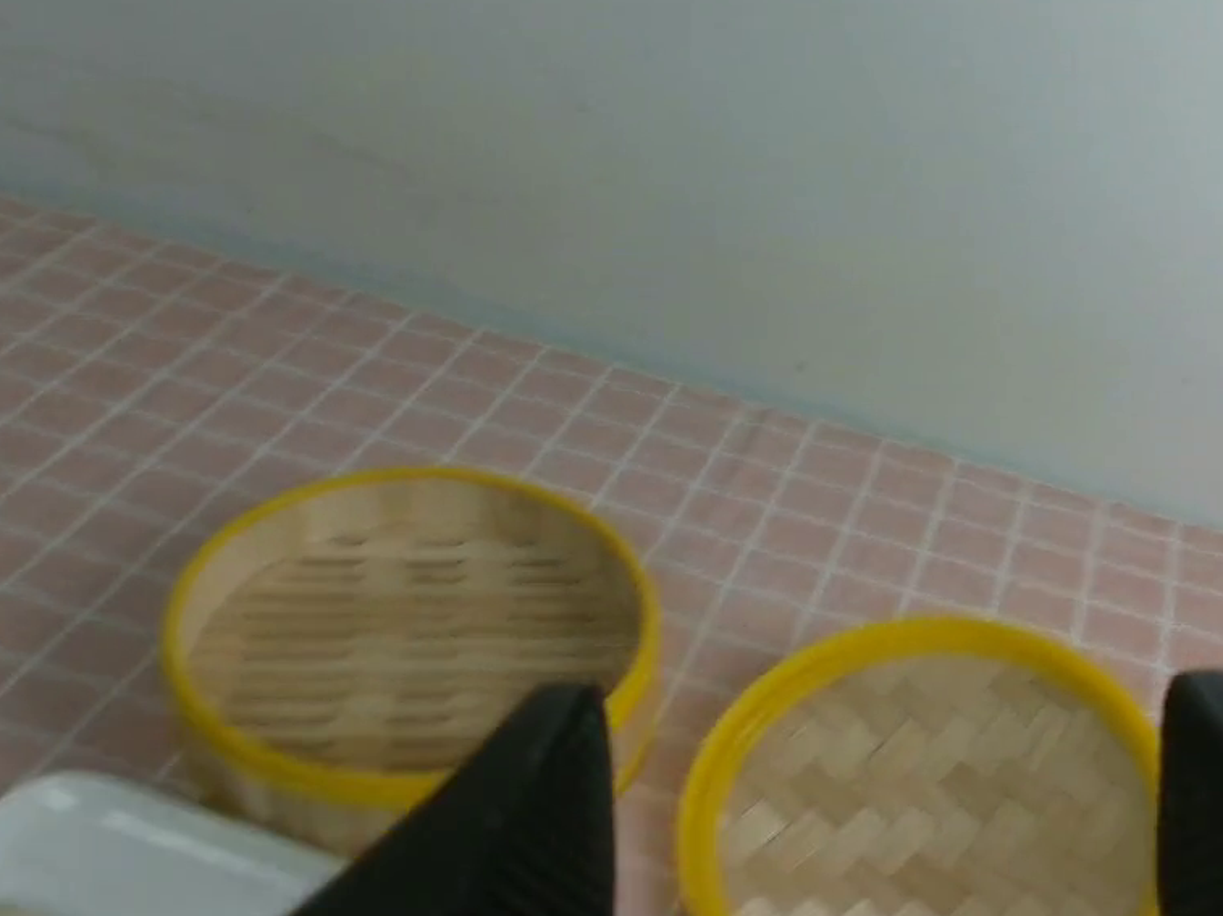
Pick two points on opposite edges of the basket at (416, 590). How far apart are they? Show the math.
True span: about 21.8 cm
Edges: (176, 706), (653, 590)
Span in pixels = sqrt((653 - 176)^2 + (706 - 590)^2) = 491 px
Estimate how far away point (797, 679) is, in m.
0.717
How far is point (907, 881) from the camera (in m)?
0.657
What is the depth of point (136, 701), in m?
0.706
